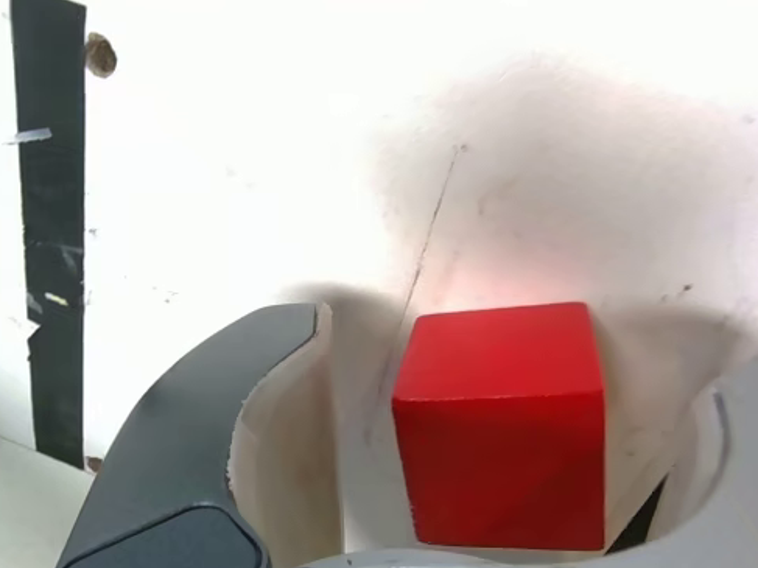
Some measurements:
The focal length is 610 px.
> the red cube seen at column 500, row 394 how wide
1.5in
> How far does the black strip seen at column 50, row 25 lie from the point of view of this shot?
5.6in
